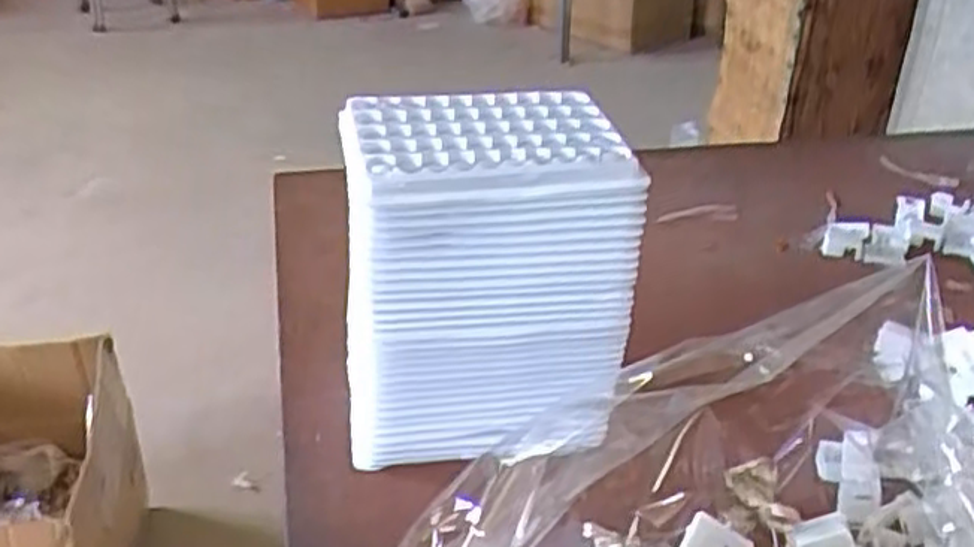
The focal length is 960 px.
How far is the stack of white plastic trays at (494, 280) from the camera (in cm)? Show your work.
Edge pixels: (508, 92), (508, 457)
Actual size ~ 18.3 cm
Size in pixels = 457 - 92 = 365 px
Depth = focal length * actual size / size in pixels = 960 * 18.3 / 365 = 48.1 cm
